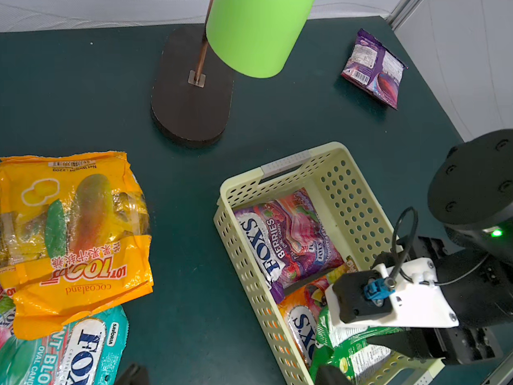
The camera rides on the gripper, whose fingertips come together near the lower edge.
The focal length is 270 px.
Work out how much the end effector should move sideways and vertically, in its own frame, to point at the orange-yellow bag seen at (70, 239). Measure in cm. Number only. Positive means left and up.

[16.8, -5.1]

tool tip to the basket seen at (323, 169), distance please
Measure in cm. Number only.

37.7

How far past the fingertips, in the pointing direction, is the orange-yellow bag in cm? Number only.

18.4

